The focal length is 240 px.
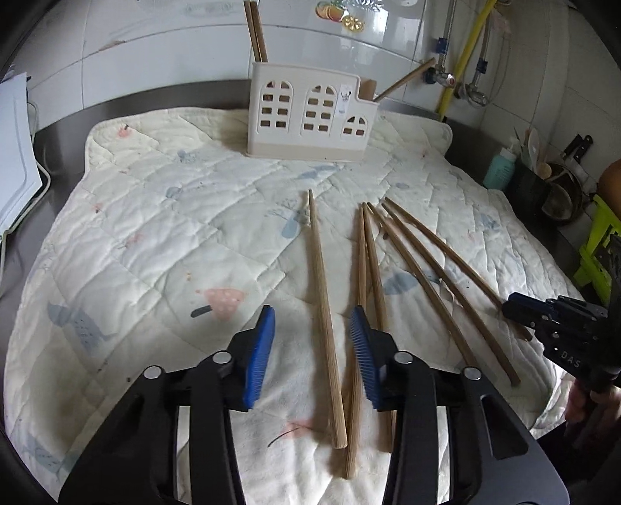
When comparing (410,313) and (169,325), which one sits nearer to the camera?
(169,325)

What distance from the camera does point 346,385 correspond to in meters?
0.12

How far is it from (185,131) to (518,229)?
0.61m

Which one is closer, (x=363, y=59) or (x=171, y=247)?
(x=171, y=247)

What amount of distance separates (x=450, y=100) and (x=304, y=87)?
417 mm

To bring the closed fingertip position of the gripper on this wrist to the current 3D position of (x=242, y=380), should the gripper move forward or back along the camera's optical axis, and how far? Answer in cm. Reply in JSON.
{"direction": "back", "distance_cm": 6.1}

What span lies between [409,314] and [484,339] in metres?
0.08

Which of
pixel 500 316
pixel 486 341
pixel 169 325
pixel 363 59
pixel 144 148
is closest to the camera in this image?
pixel 169 325

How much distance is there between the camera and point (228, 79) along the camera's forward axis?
1.024 feet

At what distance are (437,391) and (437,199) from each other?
1.078ft

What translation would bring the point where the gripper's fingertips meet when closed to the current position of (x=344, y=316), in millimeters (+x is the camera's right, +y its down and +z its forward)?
(21, 9, 25)

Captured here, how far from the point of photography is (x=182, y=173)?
0.27 metres

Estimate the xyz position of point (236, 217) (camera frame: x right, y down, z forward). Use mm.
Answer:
(-72, -31, 215)

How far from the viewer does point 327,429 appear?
101 mm

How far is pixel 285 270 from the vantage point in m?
0.18

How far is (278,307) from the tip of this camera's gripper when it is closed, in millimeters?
32

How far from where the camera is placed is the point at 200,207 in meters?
0.22

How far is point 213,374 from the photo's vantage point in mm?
67

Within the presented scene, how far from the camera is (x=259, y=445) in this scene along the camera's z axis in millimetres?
89

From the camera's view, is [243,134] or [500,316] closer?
[500,316]

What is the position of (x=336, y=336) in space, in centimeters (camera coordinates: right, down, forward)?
(1.5, 5.4, 14.5)

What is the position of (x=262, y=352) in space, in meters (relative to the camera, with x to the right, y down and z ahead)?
(-0.021, 0.042, 0.091)

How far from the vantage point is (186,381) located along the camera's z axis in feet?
0.22

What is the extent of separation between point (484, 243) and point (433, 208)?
3.44 inches

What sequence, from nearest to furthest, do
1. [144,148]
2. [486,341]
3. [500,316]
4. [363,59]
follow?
[486,341], [500,316], [144,148], [363,59]

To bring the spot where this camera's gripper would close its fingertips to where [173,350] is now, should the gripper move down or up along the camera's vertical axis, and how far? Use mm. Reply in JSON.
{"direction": "down", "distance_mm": 24}

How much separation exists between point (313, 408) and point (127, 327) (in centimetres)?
12.8
